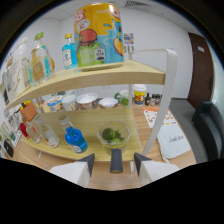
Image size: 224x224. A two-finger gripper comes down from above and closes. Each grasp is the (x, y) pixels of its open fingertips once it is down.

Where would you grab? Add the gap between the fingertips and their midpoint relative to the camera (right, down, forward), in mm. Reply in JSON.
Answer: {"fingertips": [[96, 142], [132, 150]], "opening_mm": 71, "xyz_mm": [3, 64, 155]}

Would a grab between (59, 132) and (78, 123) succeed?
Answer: Yes

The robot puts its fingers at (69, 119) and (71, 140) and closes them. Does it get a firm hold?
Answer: Yes

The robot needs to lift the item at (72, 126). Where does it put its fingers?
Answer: [[59, 129], [80, 128]]

